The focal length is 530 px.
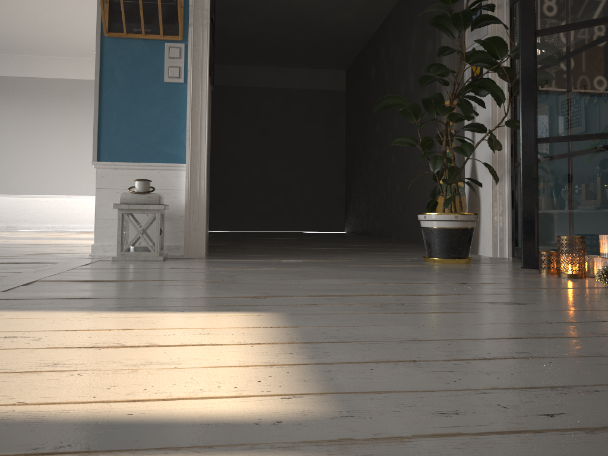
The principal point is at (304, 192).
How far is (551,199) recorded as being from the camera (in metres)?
2.61

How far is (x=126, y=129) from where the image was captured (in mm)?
3363

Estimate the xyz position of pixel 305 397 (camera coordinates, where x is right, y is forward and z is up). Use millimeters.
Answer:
(2, 751, -294)

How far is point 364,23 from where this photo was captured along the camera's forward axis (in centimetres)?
739

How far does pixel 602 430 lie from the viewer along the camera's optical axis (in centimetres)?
65

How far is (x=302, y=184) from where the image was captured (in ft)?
31.4

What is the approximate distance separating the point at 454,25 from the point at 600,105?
1.00m

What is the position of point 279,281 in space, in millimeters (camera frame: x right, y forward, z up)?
(-97, 2118, -359)

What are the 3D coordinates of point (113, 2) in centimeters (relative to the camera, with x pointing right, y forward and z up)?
(-122, 338, 122)

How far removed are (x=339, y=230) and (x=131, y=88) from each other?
21.7 feet

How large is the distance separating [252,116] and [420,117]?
6.59m

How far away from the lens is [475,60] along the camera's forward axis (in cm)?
315

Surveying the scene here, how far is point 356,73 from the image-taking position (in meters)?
8.87

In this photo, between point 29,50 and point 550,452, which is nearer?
point 550,452

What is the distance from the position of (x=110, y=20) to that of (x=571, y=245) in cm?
298

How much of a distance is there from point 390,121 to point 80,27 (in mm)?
4706

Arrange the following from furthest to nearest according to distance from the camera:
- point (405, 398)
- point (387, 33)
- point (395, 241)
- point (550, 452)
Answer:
1. point (387, 33)
2. point (395, 241)
3. point (405, 398)
4. point (550, 452)

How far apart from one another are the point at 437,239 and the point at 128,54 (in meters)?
2.26

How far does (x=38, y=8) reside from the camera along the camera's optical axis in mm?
6982

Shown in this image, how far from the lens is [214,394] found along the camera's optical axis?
0.76 meters

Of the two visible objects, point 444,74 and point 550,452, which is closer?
point 550,452

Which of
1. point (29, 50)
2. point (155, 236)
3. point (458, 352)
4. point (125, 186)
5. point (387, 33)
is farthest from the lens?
point (29, 50)

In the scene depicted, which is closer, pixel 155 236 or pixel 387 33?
pixel 155 236
